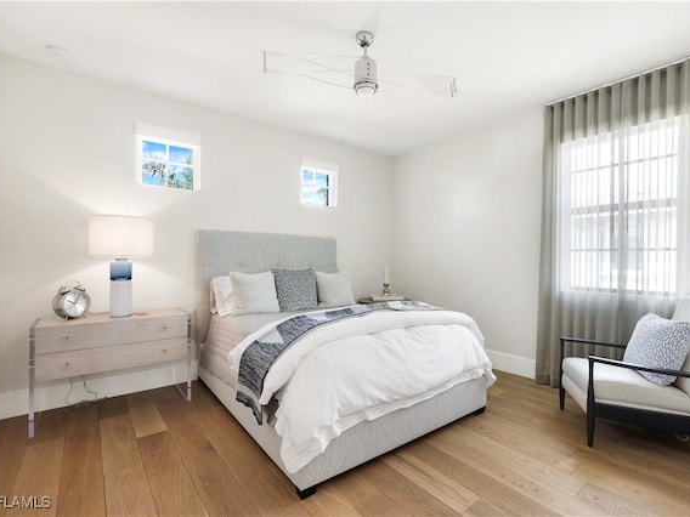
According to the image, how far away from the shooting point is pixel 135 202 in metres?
3.08

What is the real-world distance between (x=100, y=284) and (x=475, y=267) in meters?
3.70

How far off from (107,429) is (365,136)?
3732mm

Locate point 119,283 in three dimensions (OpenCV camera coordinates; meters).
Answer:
(-1.74, 0.19, 2.71)

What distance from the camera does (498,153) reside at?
3691 millimetres

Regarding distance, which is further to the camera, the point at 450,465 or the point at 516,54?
the point at 516,54

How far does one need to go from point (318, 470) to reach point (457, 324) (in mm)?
1409

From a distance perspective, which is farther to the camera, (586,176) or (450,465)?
(586,176)

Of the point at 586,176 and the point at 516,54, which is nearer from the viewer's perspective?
the point at 516,54

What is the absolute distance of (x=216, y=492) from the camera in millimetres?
1762

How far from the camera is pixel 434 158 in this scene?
439cm

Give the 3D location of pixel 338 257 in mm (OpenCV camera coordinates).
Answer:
(-79, -6, 4443)

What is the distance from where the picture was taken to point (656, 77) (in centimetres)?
257

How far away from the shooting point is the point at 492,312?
3764 millimetres

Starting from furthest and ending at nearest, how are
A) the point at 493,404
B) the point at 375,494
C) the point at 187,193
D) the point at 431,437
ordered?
1. the point at 187,193
2. the point at 493,404
3. the point at 431,437
4. the point at 375,494

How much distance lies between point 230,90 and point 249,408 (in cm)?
264

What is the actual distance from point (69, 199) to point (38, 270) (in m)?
0.59

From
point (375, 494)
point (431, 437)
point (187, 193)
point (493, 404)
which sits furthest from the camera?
point (187, 193)

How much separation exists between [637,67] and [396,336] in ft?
9.12

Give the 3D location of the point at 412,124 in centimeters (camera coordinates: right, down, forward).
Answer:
(76, -149, 377)

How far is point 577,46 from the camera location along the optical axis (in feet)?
7.62

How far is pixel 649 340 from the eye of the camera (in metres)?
2.15

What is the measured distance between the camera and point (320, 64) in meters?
2.61
